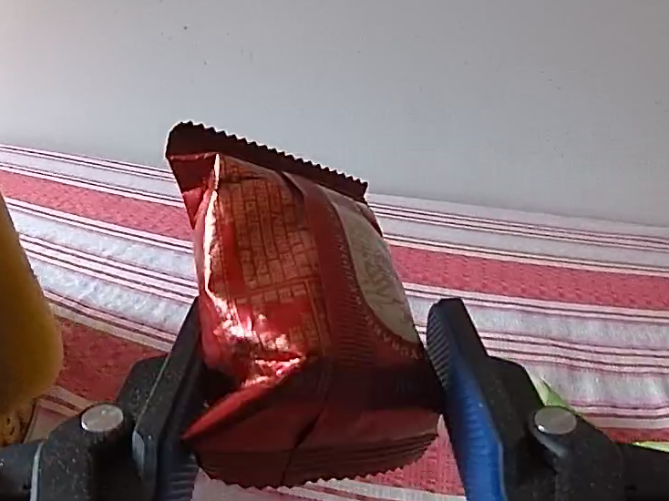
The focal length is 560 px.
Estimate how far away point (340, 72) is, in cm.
48.2
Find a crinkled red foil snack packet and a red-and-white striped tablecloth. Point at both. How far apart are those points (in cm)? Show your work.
Crinkled red foil snack packet: pixel (301, 315), depth: about 9.1 cm
Red-and-white striped tablecloth: pixel (638, 361), depth: about 27.8 cm
Difference across the image: about 20.9 cm
Depth difference = 27.8 - 9.1 = 18.7 cm
Distance = sqrt(difference across the image^2 + depth difference^2) = sqrt(20.9^2 + 18.7^2) = 28.0 cm
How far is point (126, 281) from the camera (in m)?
0.34
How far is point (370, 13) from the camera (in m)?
0.46
